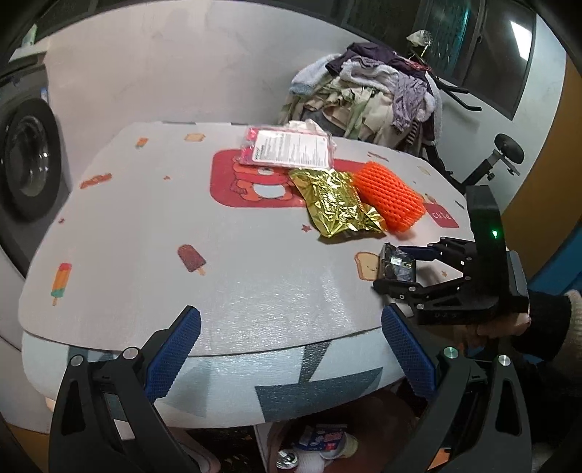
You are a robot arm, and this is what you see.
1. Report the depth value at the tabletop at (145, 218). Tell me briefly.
Looks like 23.0 cm.
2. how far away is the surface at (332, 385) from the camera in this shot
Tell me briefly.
16.1 cm from the camera.
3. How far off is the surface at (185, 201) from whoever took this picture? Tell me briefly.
Roughly 26.6 cm from the viewpoint.
